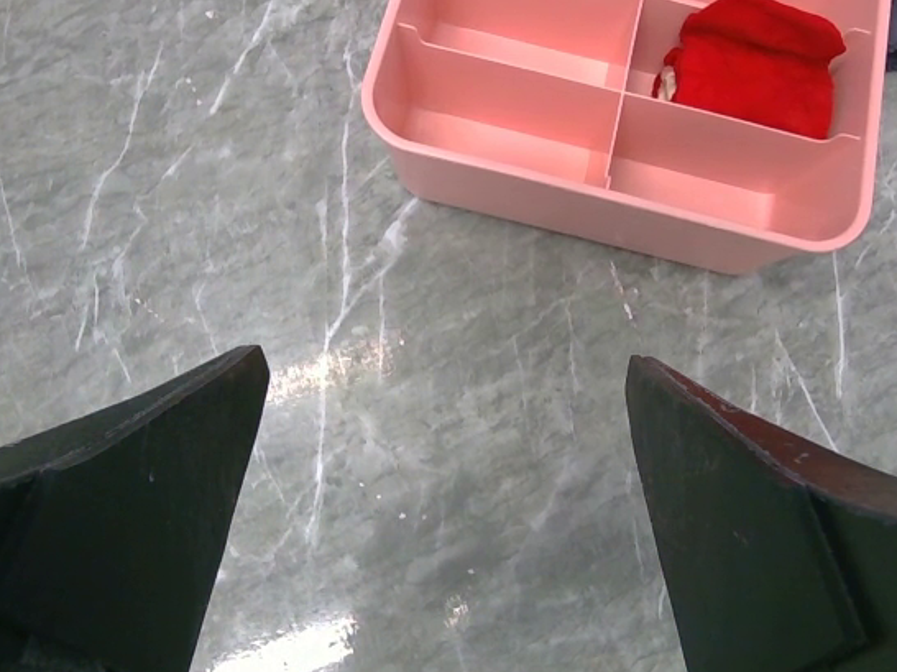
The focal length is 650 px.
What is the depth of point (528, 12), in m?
0.360
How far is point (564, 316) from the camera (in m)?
0.355
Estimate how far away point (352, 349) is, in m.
0.345
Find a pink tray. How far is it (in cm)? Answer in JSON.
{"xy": [536, 10], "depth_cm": 35.7}
